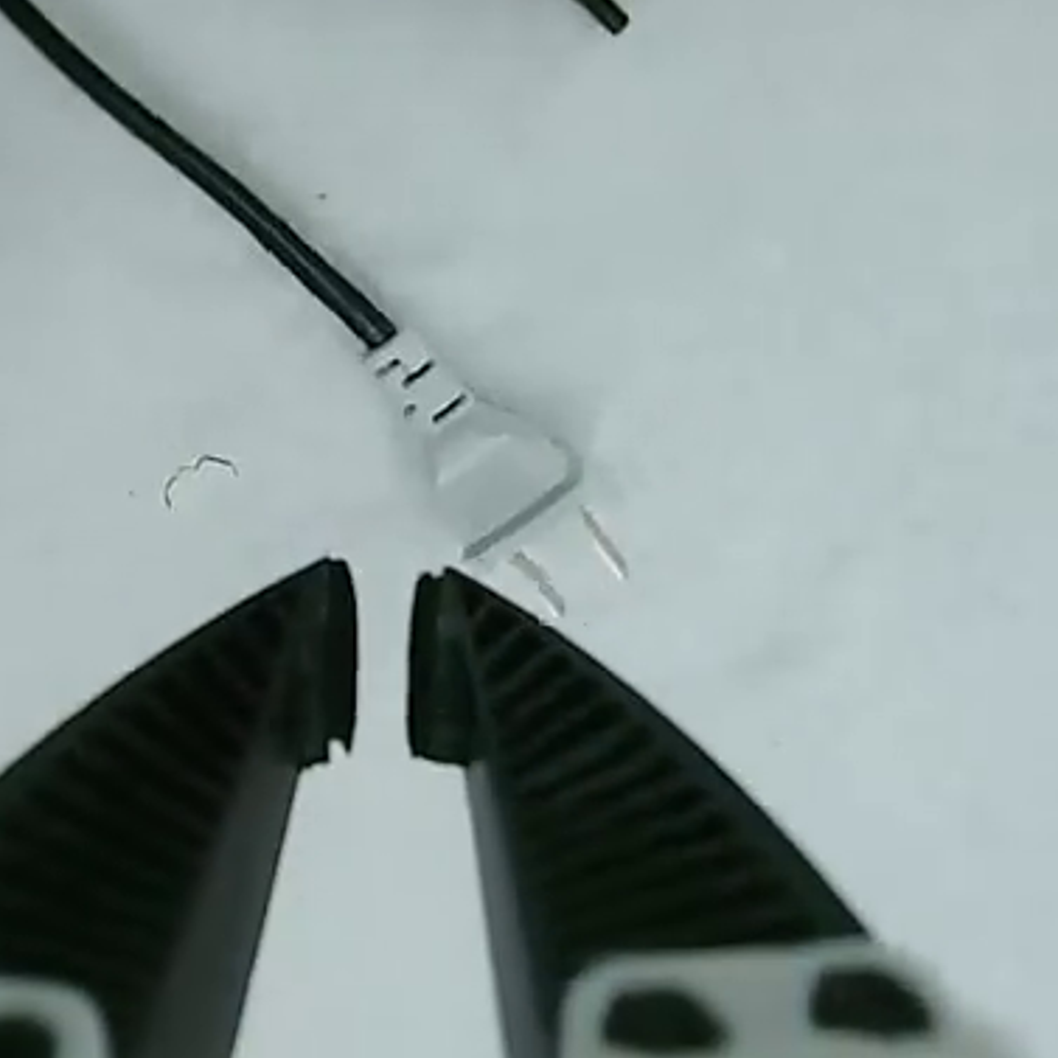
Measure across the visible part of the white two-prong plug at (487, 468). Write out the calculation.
Real size: about 2.1 cm
Edge pixels: (434, 497), (551, 435)
Size in the image = sqrt((551 - 434)^2 + (497 - 435)^2) = 132 px
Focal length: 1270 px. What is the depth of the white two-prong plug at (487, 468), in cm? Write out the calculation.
Depth = focal length * real size / size in the image = 1270 * 2.1 / 132 = 20.2 cm
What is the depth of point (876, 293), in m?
0.196
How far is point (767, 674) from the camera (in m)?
0.227
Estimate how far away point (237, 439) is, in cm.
20.1
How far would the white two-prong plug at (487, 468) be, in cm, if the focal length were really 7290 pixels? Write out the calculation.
Depth = focal length * real size / size in the image = 7290 * 2.1 / 132 = 116.0 cm
